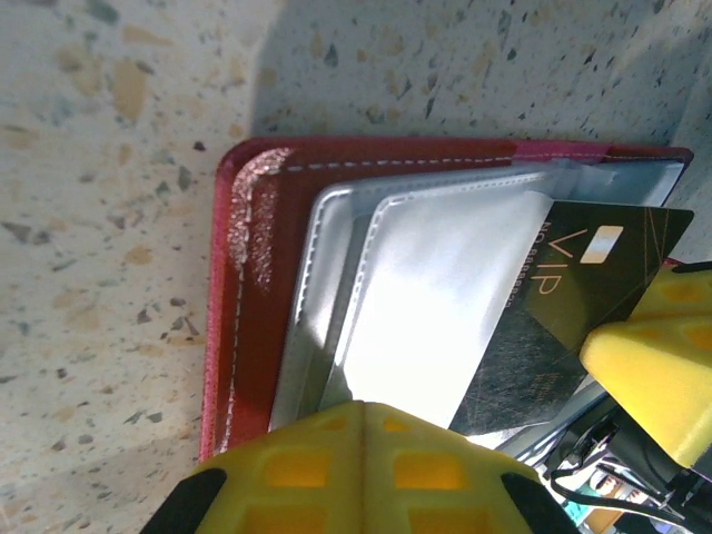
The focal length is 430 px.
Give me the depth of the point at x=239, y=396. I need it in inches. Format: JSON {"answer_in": 2.9}
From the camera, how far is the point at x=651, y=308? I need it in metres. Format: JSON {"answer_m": 0.136}
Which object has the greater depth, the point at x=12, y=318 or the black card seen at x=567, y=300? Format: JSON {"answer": "black card seen at x=567, y=300"}
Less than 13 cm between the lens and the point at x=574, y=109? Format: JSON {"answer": true}
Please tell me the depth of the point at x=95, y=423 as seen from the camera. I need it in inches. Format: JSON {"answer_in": 2.5}
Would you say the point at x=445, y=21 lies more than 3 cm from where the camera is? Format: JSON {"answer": true}
